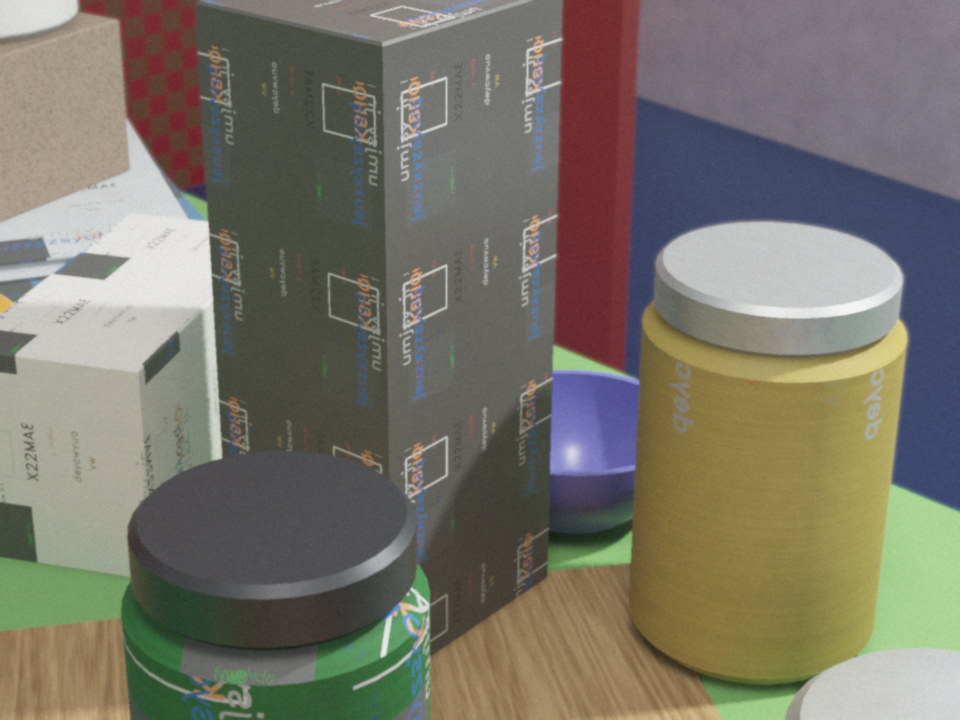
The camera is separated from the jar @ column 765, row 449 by 51.5 cm.
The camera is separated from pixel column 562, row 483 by 60.3 cm.
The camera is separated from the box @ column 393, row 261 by 49.9 cm.
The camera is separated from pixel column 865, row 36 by 346.1 cm.
